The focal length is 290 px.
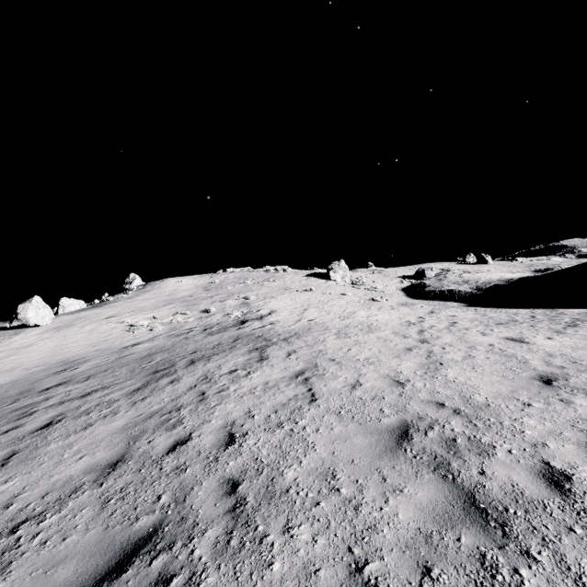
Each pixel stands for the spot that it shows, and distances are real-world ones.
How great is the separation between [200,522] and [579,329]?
1604 cm

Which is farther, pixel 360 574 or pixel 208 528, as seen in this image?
pixel 208 528

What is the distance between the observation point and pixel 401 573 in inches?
105

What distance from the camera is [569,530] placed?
9.34ft

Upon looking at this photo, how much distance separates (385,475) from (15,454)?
25.9 feet

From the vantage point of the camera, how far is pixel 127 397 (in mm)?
8780

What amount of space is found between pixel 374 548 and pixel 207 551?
1.81m

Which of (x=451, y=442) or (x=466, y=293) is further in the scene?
(x=466, y=293)

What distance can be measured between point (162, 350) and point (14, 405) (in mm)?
5920

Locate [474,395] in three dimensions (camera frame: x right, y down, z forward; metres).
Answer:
(3.74, 2.12, 6.10)

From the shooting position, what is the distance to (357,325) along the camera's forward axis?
16.5 meters

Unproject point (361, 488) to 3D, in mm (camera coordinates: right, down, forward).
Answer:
(878, 2540, 3827)

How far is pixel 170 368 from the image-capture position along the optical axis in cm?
1120

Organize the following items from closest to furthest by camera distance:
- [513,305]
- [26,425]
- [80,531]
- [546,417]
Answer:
[80,531] < [546,417] < [26,425] < [513,305]

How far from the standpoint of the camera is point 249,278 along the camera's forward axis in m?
47.2

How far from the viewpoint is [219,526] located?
11.7 feet

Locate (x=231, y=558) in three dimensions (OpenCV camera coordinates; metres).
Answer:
(-0.66, 2.80, 3.10)

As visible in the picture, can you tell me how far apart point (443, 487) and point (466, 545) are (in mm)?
808

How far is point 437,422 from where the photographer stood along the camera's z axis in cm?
515

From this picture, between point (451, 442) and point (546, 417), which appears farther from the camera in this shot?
point (546, 417)

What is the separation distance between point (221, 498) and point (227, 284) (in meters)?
41.2

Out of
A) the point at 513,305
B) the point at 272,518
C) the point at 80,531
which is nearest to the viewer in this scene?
the point at 272,518

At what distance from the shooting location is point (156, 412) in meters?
7.36
